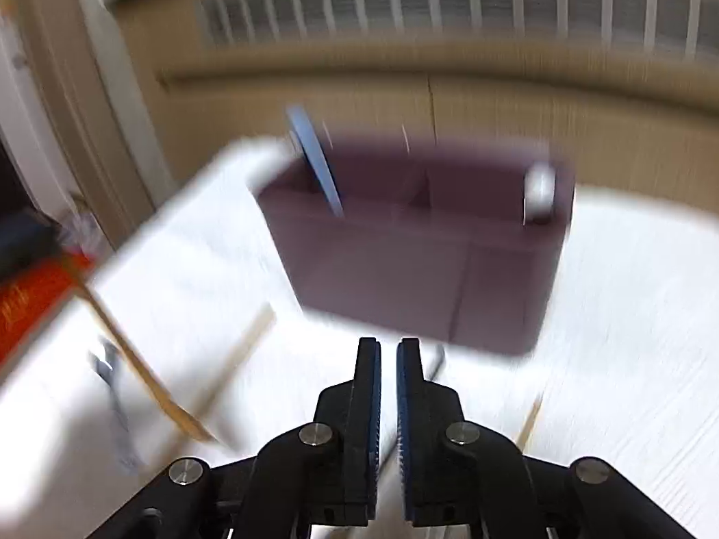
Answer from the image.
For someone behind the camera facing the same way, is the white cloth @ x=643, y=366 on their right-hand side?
Yes.
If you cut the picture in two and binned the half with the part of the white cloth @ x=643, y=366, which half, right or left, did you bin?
Right.
